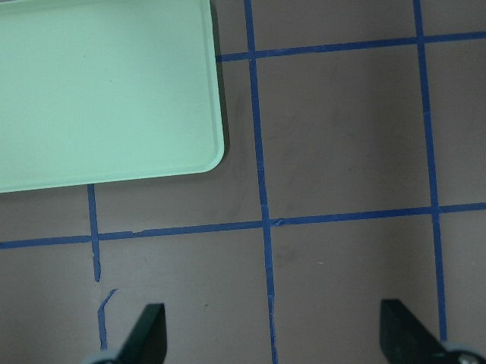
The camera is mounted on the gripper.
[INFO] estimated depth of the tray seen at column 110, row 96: 492 millimeters
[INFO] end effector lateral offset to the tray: left by 202 millimeters
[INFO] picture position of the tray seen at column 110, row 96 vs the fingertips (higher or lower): higher
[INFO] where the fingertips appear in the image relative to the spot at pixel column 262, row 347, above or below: above
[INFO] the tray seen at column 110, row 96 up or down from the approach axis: up
